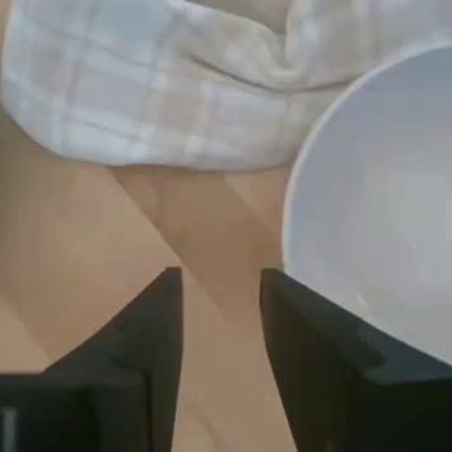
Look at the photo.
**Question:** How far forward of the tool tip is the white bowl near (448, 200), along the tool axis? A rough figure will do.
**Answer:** 12 cm.

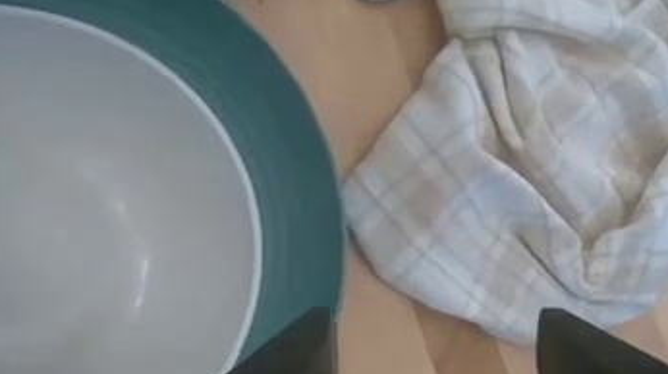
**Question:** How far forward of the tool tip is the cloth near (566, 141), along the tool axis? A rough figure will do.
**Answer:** 27 cm.

